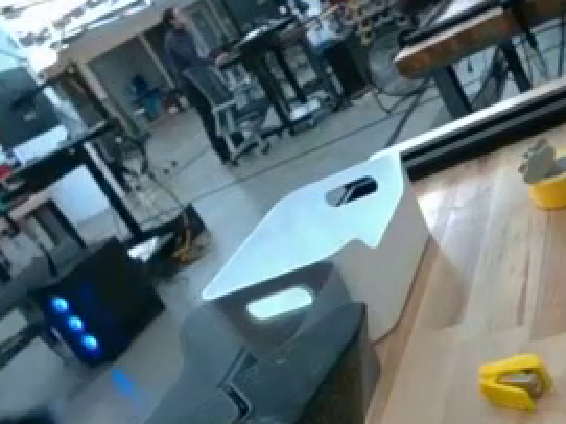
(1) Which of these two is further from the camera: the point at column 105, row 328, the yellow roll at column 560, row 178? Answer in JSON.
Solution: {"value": "point at column 105, row 328"}
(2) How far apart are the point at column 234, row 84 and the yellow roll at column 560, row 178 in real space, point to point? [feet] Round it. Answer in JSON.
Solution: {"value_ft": 16}
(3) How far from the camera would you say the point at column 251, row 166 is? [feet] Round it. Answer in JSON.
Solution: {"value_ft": 17}
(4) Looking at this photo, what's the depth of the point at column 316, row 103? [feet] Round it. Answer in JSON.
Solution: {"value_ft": 18}
